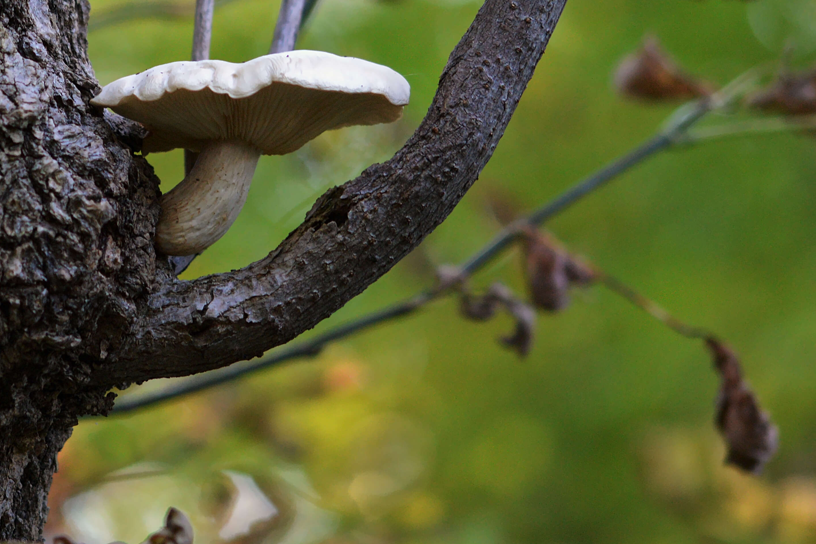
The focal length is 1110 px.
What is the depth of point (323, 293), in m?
0.293
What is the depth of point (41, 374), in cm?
28.8
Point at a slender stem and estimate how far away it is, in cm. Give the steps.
Location: (474, 261)
Edges: (118, 409), (754, 80)
Apparent span = √((754 − 118)² + (409 − 80)²) = 716 px
Physical span ≈ 28.8 cm
Distance = focal length × physical span / apparent span = 1110 × 28.8 / 716 = 44.6 cm
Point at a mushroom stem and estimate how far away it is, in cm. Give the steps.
Location: (206, 199)
Edges: (164, 252), (245, 146)
Apparent span = √((245 − 164)² + (252 − 146)²) = 133 px
Physical span ≈ 3.8 cm
Distance = focal length × physical span / apparent span = 1110 × 3.8 / 133 = 31.7 cm
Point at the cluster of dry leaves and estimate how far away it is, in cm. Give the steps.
Location: (558, 294)
Edges: (443, 272), (774, 434)
Apparent span = √((774 − 443)² + (434 − 272)²) = 369 px
Physical span ≈ 13.6 cm
Distance = focal length × physical span / apparent span = 1110 × 13.6 / 369 = 40.9 cm
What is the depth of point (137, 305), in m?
0.292
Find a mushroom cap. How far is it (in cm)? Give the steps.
Location: (256, 99)
Edges: (92, 101), (410, 91)
Apparent span = √((410 − 92)² + (101 − 91)²) = 318 px
Physical span ≈ 8.6 cm
Distance = focal length × physical span / apparent span = 1110 × 8.6 / 318 = 30.0 cm
